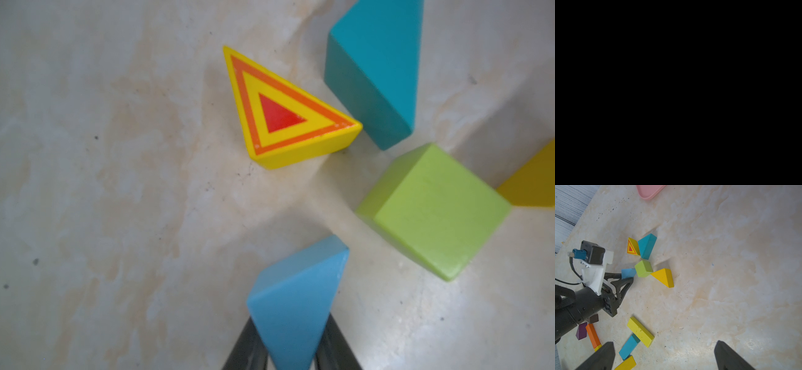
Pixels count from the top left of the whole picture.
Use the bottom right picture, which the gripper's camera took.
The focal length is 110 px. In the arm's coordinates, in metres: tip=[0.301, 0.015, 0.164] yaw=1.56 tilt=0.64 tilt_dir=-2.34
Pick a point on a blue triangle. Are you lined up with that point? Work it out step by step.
Blue triangle: pixel (628, 273)
Where the gripper would land if it went straight down: (699, 306)
Error right in the picture ≈ -0.189 m
Error up in the picture ≈ 0.068 m
Picture right, in the arm's axes = (cos(yaw), sin(yaw)) = (cos(1.56), sin(1.56)) = (0.011, 1.000)
Picture up, in the arm's axes = (-sin(yaw), cos(yaw)) = (-1.000, 0.011)
Move = error right × picture right + error up × picture up = -0.189 × (0.011, 1.000) + 0.068 × (-1.000, 0.011) = (-0.070, -0.188) m
Target = tip + move = (0.301, 0.015) + (-0.070, -0.188) = (0.231, -0.173) m
Distance to move = √((-0.070)² + (-0.188)²) = 0.201 m
Lined up (within 0.02 m)? 0.201 ≥ 0.02, so no
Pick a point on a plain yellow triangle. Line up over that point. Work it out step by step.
Plain yellow triangle: pixel (663, 277)
Where the gripper would land if it went straight down: (699, 306)
Error right in the picture ≈ -0.072 m
Error up in the picture ≈ 0.057 m
Picture right, in the arm's axes = (cos(yaw), sin(yaw)) = (cos(1.56), sin(1.56)) = (0.011, 1.000)
Picture up, in the arm's axes = (-sin(yaw), cos(yaw)) = (-1.000, 0.011)
Move = error right × picture right + error up × picture up = -0.072 × (0.011, 1.000) + 0.057 × (-1.000, 0.011) = (-0.058, -0.071) m
Target = tip + move = (0.301, 0.015) + (-0.058, -0.071) = (0.243, -0.056) m
Distance to move = √((-0.058)² + (-0.071)²) = 0.092 m
Lined up before moving (within 0.02 m)? 0.092 ≥ 0.02, so no
